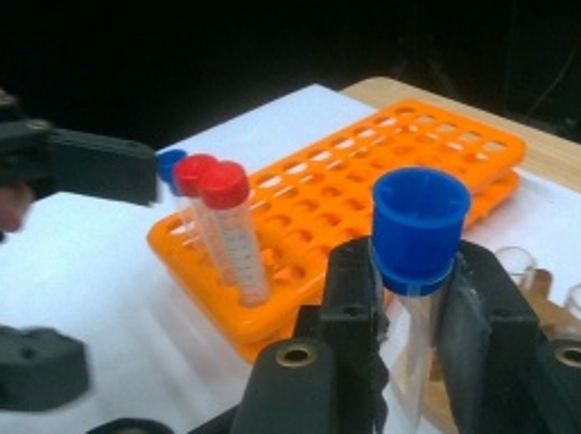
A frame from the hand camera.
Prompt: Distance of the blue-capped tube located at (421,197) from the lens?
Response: Approx. 7.2 cm.

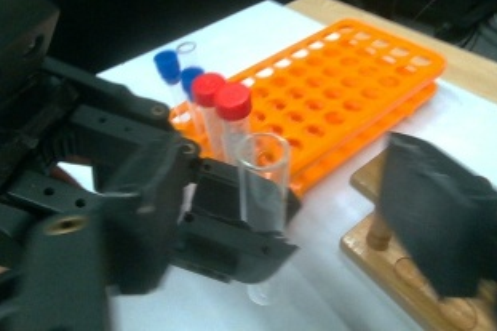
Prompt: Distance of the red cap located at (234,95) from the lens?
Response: Approx. 18.5 cm.

